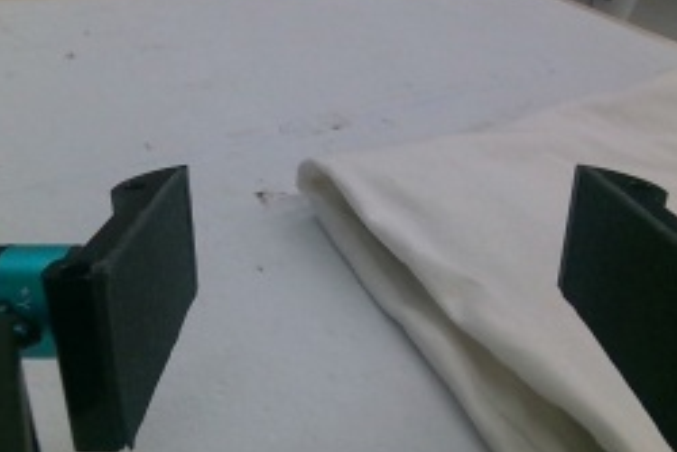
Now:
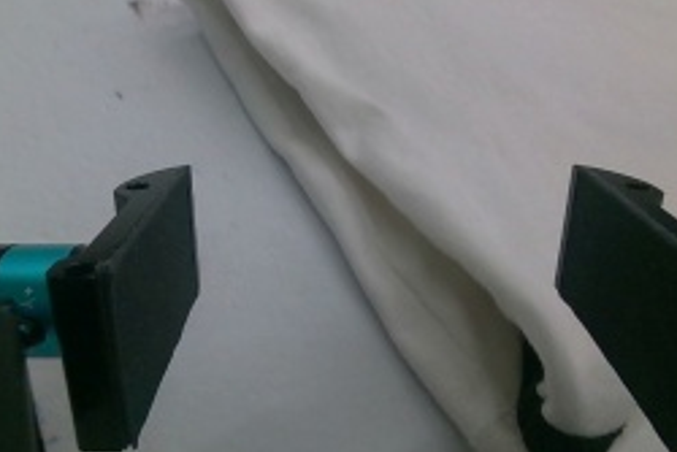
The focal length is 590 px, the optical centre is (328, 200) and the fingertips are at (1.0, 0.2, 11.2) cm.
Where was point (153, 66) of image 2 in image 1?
[281, 245]
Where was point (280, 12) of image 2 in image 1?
[388, 203]
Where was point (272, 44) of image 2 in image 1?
[385, 229]
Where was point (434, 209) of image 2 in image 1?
[531, 362]
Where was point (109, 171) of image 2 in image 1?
[263, 331]
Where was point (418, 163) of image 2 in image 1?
[513, 324]
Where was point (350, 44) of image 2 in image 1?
[440, 226]
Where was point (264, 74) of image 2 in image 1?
[374, 252]
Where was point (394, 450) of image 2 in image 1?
out of view
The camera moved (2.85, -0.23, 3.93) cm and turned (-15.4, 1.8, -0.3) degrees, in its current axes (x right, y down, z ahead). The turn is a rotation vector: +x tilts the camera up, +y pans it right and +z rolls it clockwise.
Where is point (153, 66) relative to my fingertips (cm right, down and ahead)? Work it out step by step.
Same point in image 1: (281, 245)
Lens distortion: small
Without the rotation = (281, 245) rotated by (15.4, -1.8, 0.3) degrees = (261, 84)
Disparity in x = 261 - 153 = 108 px
Pixels from centre = 261 - 328 = -67 px
Depth = (focal length * move right - pixels from centre * move ahead) / disparity = (590 * 2.85 - (-67) * 3.93) / 108 = (1681.5 - (-263.31)) / 108 = 1944.81 / 108 = 18.0 cm
Right of the camera = (x - centre x) * depth / focal length = (153 - 328) * 18.0 / 590 = -5.3 cm
Down from the camera = (y - centre y) * depth / focal length = (66 - 200) * 18.0 / 590 = -4.1 cm
Offset = (right, down, depth) - fingertips = (-5.3, -4.1, 18.0) - (1.0, 0.2, 11.2) = (-6.3, -4.3, 6.8) cm
Between the fingers? no
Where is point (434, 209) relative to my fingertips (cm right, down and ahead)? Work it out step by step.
Same point in image 1: (531, 362)
Lens distortion: small
Without the rotation = (531, 362) rotated by (15.4, -1.8, 0.3) degrees = (503, 200)
Disparity in x = 503 - 434 = 69 px
Pixels from centre = 503 - 328 = 175 px
Depth = (focal length * move right - pixels from centre * move ahead) / disparity = (590 * 2.85 - 175 * 3.93) / 69 = (1681.5 - 687.75) / 69 = 993.75 / 69 = 14.4 cm
Right of the camera = (x - centre x) * depth / focal length = (434 - 328) * 14.4 / 590 = 2.6 cm
Down from the camera = (y - centre y) * depth / focal length = (209 - 200) * 14.4 / 590 = 0.2 cm
Offset = (right, down, depth) - fingertips = (2.6, 0.2, 14.4) - (1.0, 0.2, 11.2) = (1.6, 0.0, 3.2) cm
Between the fingers? no
